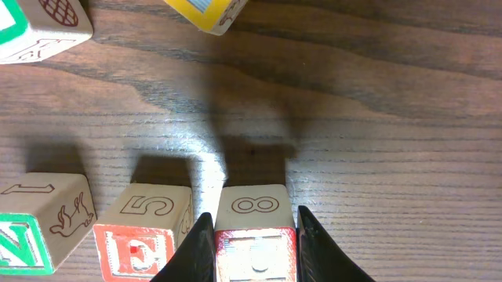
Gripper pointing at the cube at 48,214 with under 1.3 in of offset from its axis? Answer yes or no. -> no
